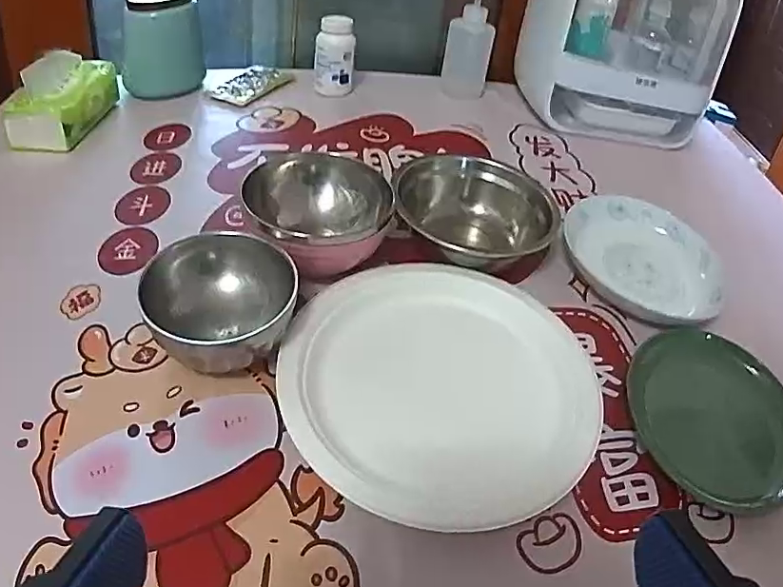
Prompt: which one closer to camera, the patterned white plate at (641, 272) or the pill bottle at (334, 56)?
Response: The patterned white plate

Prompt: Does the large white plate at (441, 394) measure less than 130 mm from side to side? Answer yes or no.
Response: No

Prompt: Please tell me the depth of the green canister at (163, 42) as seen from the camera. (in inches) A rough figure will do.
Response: Around 24 in

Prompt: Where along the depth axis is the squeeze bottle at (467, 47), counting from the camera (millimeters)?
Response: Around 688 mm

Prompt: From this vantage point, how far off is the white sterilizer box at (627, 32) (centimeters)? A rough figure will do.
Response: Around 62 cm

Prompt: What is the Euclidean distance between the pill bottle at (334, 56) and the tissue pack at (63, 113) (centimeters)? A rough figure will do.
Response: Around 33 cm

